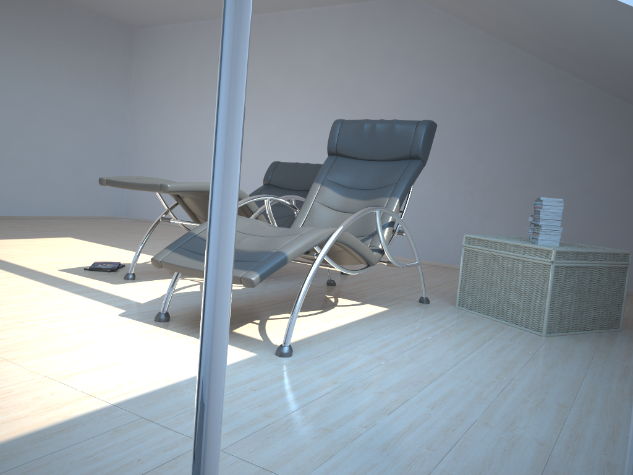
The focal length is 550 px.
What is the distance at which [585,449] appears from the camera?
171 centimetres

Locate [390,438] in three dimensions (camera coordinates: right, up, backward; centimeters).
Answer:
(22, -61, -167)

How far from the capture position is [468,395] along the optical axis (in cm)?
209

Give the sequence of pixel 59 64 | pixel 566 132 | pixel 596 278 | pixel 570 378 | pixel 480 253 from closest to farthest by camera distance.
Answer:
pixel 570 378 → pixel 596 278 → pixel 480 253 → pixel 566 132 → pixel 59 64

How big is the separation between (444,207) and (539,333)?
9.57 feet

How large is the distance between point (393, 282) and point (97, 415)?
10.7 ft

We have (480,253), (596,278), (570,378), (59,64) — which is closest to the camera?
(570,378)

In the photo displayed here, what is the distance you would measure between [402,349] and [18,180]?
6.40 meters

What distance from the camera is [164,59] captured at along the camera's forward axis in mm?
8126

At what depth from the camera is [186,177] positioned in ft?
26.1

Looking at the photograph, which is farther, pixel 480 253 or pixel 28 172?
pixel 28 172

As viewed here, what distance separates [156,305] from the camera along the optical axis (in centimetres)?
310

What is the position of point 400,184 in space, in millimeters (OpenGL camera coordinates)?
(531, 333, -3450)

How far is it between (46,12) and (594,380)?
769cm

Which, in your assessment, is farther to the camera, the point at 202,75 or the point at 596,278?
the point at 202,75

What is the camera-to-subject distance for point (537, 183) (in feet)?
17.9

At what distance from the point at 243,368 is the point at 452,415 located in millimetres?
821

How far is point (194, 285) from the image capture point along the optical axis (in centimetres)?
378

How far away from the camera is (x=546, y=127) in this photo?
540 centimetres

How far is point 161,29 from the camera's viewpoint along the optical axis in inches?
320

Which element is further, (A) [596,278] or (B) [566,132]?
(B) [566,132]

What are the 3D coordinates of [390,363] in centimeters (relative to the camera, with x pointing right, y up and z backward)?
(32, -55, -240)

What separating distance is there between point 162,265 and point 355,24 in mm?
4855
